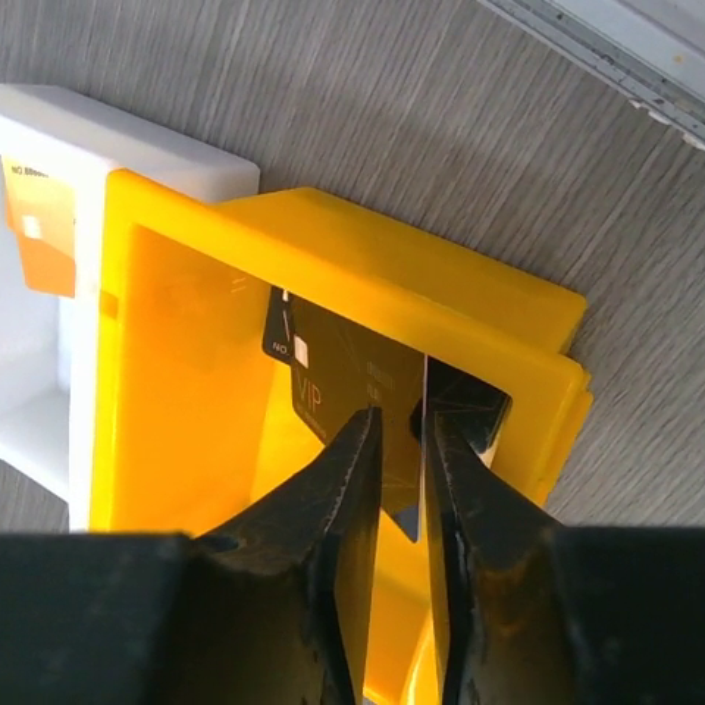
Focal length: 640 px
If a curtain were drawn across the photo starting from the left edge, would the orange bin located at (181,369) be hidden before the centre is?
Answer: yes
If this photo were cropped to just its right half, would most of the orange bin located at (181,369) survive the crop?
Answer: no
